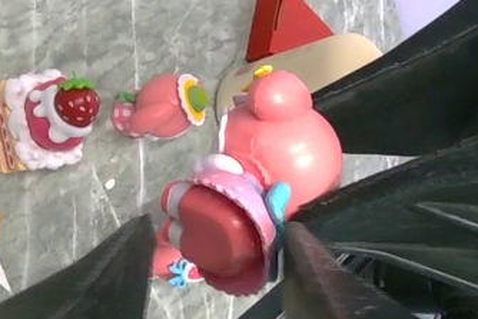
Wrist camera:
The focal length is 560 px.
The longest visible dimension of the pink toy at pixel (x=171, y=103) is 6 cm.
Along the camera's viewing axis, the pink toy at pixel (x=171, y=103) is 33 cm out.
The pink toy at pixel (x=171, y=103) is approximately 4 cm in width.
